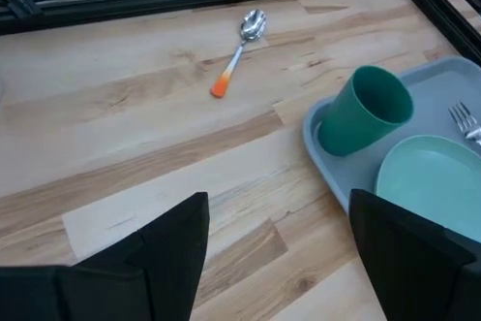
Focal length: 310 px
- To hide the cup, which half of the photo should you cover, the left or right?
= right
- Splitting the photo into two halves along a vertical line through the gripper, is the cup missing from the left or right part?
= left
